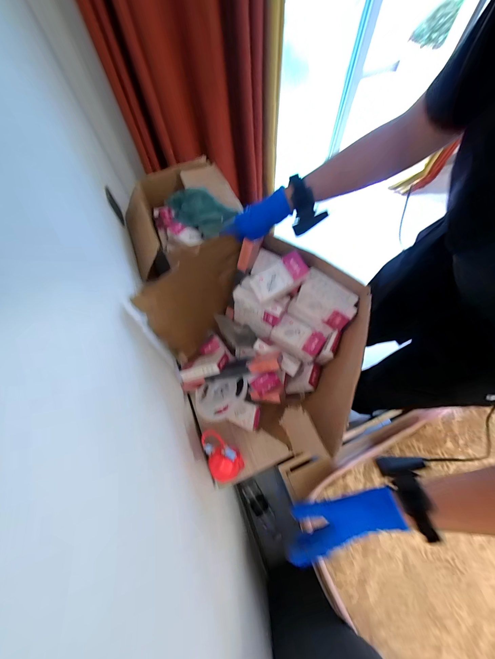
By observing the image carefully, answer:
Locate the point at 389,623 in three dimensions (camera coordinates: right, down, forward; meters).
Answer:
(0.313, 0.650, 0.506)

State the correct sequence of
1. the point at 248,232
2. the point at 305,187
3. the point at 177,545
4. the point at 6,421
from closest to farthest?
the point at 305,187, the point at 248,232, the point at 177,545, the point at 6,421

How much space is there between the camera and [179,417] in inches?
49.56

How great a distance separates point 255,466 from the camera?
623 millimetres

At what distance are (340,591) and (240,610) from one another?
0.244 m

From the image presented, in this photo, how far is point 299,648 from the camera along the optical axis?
2.031ft

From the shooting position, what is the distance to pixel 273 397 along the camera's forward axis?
0.561 m

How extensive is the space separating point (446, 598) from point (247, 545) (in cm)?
47.2

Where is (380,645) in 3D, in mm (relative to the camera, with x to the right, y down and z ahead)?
(283, 672, 488)

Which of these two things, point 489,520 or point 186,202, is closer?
point 489,520

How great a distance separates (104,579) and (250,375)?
59.0 cm

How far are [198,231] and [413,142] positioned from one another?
526 mm

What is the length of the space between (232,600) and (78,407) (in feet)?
3.208

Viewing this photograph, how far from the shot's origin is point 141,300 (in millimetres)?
470

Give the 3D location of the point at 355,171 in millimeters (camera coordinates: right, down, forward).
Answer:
(179, -261, 380)

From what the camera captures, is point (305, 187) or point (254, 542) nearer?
point (305, 187)

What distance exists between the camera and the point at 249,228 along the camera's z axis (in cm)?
47.6

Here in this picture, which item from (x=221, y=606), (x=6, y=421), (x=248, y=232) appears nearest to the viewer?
(x=248, y=232)

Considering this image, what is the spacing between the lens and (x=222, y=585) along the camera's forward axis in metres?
0.583

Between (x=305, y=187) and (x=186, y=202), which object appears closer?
(x=305, y=187)

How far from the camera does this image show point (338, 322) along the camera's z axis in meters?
0.517

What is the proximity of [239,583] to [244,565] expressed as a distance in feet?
0.121

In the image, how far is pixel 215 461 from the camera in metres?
0.457
